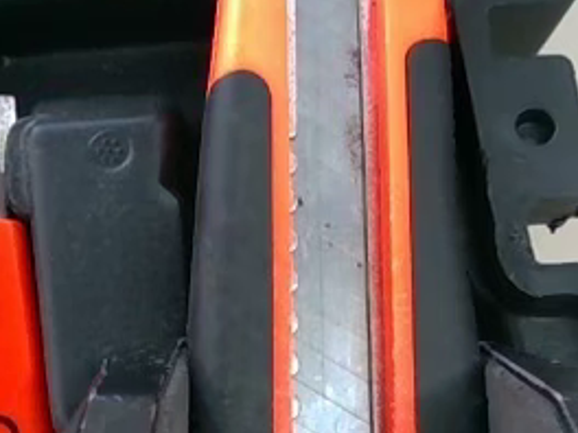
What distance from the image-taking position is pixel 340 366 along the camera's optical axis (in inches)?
3.58

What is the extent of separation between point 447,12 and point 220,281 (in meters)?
0.051

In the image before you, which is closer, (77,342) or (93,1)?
(77,342)

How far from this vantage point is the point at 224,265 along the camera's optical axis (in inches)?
3.60

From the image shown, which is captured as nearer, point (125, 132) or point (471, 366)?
point (471, 366)

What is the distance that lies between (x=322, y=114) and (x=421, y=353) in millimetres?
29

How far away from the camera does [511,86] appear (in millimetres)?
112

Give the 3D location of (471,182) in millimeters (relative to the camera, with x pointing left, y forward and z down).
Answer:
(-23, 110, -4)

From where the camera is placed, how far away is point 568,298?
0.342ft

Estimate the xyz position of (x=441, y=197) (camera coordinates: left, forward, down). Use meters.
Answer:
(-0.017, 0.098, -0.002)

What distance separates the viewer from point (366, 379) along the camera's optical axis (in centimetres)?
9.1

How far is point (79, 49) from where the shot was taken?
13.7cm

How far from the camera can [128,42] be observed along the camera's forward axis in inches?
5.37

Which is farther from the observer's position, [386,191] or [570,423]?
[386,191]

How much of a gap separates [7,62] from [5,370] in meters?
0.054

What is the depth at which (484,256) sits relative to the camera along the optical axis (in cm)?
10.7

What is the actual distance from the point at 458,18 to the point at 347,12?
1.8 centimetres

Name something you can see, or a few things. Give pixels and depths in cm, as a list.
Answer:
- black-and-orange utility knife (316, 348): 9.1 cm
